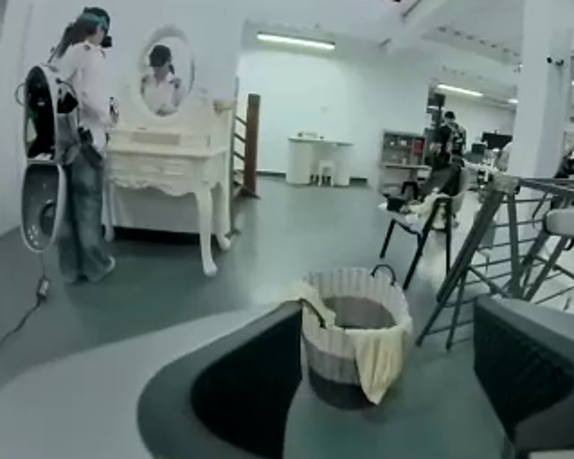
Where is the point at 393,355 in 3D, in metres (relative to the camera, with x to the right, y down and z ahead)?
(0.297, 0.400, 0.787)

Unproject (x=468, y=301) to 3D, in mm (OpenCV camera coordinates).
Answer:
(1082, 508, 1463)

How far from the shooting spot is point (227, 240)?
2.23 meters

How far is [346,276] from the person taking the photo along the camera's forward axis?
1178 millimetres

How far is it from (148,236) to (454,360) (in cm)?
225.9

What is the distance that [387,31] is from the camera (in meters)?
2.96

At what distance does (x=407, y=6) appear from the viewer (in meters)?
2.43

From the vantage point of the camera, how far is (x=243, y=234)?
2519 millimetres

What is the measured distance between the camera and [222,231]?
85.50 inches

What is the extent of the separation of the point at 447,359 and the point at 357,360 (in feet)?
2.01

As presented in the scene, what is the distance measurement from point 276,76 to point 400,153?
2.60 m

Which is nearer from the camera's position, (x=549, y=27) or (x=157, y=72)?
(x=549, y=27)

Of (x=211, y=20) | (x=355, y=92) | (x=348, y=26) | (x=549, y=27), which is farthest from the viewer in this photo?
(x=355, y=92)

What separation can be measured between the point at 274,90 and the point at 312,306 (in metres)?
4.25

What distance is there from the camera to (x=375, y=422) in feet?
2.98

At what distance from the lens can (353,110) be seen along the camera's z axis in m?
4.32

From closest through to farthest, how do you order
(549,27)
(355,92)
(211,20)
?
(549,27) < (211,20) < (355,92)

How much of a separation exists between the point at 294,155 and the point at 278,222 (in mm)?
1805

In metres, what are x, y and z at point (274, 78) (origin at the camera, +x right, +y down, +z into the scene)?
(-0.336, -2.468, 4.230)

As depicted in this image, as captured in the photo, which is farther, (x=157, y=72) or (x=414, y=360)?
(x=157, y=72)

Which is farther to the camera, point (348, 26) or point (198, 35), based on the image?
point (348, 26)

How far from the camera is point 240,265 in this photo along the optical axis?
6.616ft

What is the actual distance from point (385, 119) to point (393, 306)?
4.19 meters
